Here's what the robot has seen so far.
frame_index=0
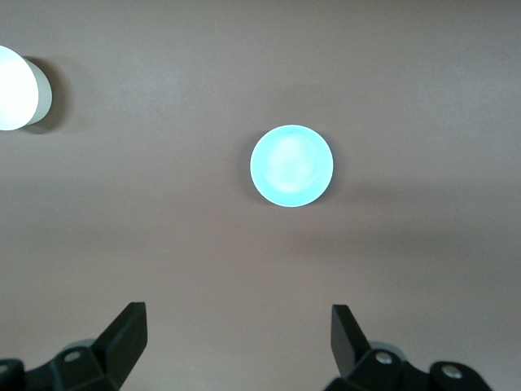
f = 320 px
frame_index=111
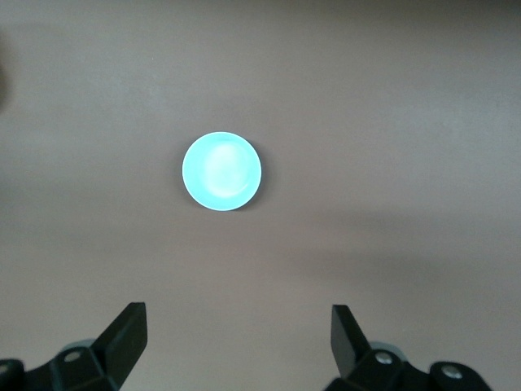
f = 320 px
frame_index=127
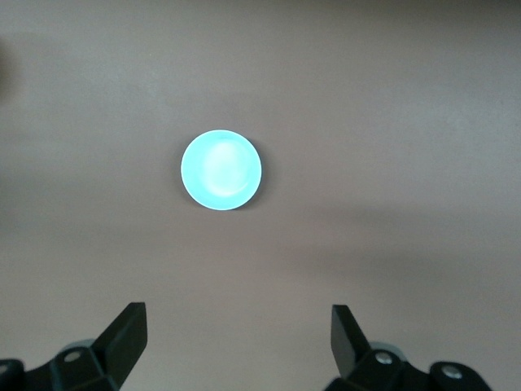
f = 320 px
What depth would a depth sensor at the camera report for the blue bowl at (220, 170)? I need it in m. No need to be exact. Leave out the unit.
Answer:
0.50
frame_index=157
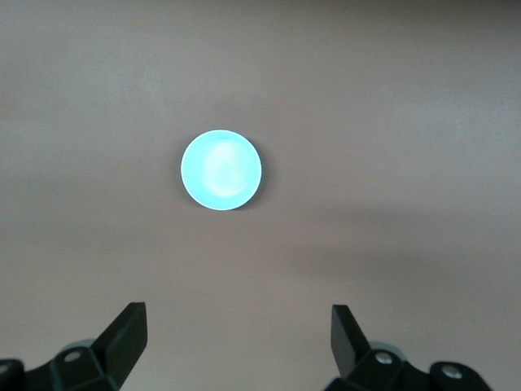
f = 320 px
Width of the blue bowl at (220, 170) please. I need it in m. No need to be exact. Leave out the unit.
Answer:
0.12
